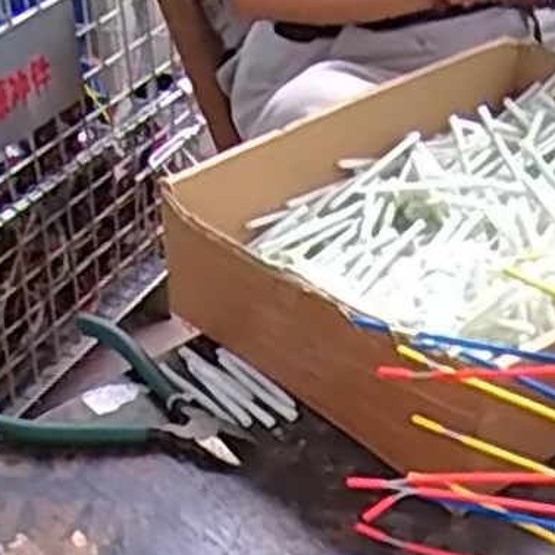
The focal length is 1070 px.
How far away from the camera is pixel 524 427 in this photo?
19.71 inches

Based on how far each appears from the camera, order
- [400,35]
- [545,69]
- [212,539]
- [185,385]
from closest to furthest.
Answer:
1. [212,539]
2. [185,385]
3. [545,69]
4. [400,35]

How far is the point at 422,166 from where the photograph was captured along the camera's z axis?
0.703m

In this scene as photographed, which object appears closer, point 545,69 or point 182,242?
point 182,242

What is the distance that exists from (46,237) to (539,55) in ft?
2.187

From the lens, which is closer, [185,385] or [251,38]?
[185,385]

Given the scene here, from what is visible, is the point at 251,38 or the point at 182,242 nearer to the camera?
the point at 182,242

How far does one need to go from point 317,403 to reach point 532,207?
18.6 cm

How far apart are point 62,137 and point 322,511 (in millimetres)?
810

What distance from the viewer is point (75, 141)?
1278 millimetres

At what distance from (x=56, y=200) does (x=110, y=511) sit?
0.769 meters

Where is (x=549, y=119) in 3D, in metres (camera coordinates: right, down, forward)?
(0.174, -0.100, 0.751)

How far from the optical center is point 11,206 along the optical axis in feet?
3.863

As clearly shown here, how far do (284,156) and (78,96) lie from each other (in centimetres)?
62.1

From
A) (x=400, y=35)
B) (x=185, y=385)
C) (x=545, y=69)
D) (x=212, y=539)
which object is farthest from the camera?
(x=400, y=35)

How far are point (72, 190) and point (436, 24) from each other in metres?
0.460

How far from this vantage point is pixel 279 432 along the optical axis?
0.579 meters

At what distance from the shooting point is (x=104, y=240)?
137.2cm

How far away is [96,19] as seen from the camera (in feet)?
4.390

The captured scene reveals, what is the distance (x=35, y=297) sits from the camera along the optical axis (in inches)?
50.54

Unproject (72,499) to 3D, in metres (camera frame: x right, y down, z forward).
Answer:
(-0.104, 0.113, 0.532)

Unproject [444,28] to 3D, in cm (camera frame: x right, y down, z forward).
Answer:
(14.9, -22.6, 105.7)

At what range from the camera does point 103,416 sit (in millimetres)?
589
